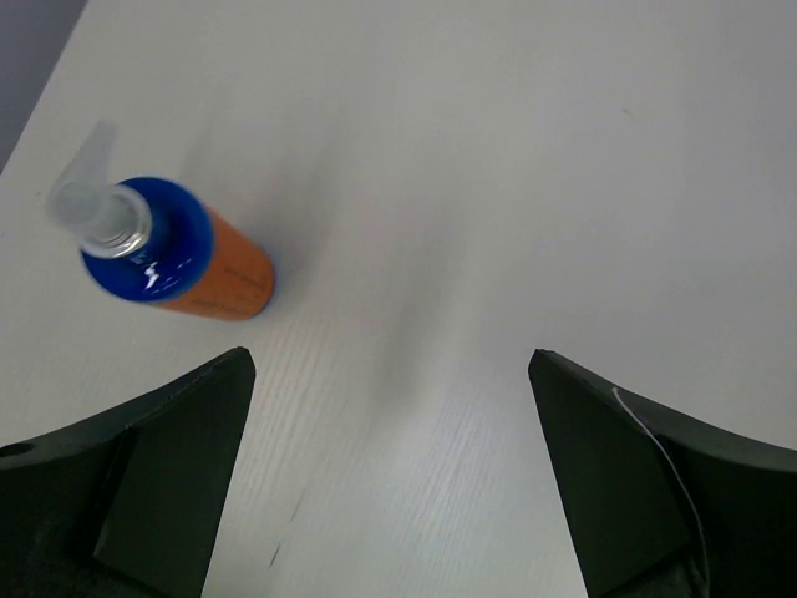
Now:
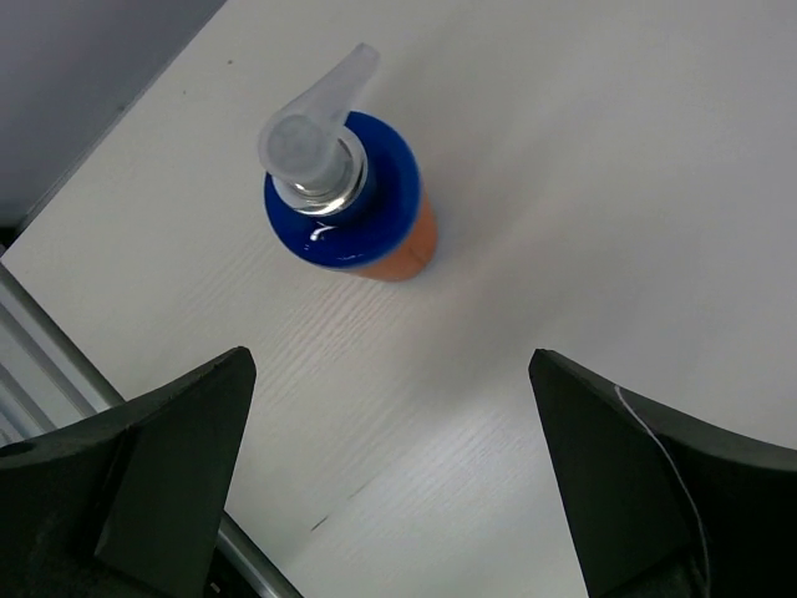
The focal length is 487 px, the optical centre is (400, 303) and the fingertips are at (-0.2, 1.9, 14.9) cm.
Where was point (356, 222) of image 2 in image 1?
[162, 259]
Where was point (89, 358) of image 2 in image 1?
out of view
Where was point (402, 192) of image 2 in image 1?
[193, 225]
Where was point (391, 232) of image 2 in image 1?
[195, 258]
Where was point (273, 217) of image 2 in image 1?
[95, 272]
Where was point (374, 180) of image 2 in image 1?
[165, 222]
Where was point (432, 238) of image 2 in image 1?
[267, 271]
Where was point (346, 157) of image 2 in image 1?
[127, 207]
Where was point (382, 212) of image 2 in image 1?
[182, 245]
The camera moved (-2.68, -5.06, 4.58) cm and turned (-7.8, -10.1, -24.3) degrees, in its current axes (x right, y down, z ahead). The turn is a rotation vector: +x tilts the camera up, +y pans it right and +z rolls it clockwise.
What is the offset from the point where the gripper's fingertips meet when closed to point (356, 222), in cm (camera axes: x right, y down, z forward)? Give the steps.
Same point in image 1: (162, 259)
Lens distortion: small
Without the rotation = (162, 259) rotated by (7.8, 10.1, 24.3) degrees = (303, 123)
Parallax in y = 123 − 222 = -99 px
Pixels from centre = 123 − 303 = -180 px
Depth = (focal length × move down − pixels from centre × move ahead) / parallax = (487 × (-5.06) − (-180) × 4.58) / (-99) = (-2464.22 − (-824.4)) / (-99) = -1639.82 / (-99) = 16.6 cm
Right of the camera = (x − centre x) × depth / focal length = (356 − 400) × 16.6 / 487 = -1.5 cm
Down from the camera = (y − centre y) × depth / focal length = (222 − 303) × 16.6 / 487 = -2.8 cm
From the fingertips = (right, down, depth) − fingertips = (-1.5, -2.8, 16.6) − (-0.2, 1.9, 14.9) = (-1.3, -4.7, 1.7) cm
Between the fingers? no
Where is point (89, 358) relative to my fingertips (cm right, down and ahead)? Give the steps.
Same point in image 1: out of view, so can't triangulate
Depth ≈ 32.0 cm
Right of the camera ≈ -20.7 cm
Down from the camera ≈ 3.6 cm
From the fingertips = (right, down, depth) − fingertips = (-20.7, 3.6, 32.0) − (-0.2, 1.9, 14.9) = (-20.5, 1.7, 17.1) cm
Between the fingers? no
